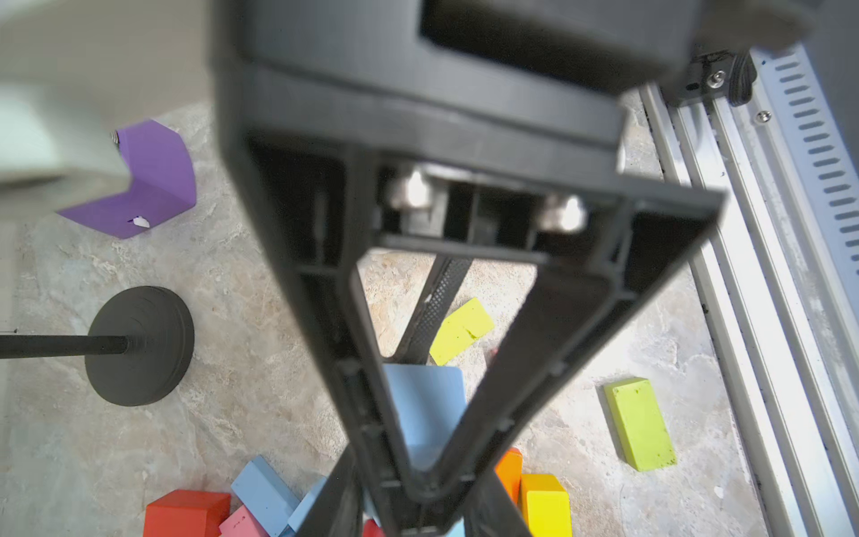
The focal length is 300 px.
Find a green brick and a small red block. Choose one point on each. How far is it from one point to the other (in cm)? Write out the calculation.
Green brick: at (645, 441), depth ≈ 22.9 cm
Small red block: at (186, 513), depth ≈ 24.7 cm
Gap in the image plane ≈ 37.1 cm
Depth gap = 24.7 - 22.9 = 1.8 cm
Straight-line distance = sqrt(gap in the image plane^2 + depth gap^2) = sqrt(37.1^2 + 1.8^2) = 37.1 cm
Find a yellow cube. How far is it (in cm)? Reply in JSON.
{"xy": [544, 496], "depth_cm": 21.8}
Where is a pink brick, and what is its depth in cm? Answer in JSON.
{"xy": [240, 517], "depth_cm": 25.4}
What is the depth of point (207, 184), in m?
0.324
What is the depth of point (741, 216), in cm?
25.5
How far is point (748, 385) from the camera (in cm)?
23.6
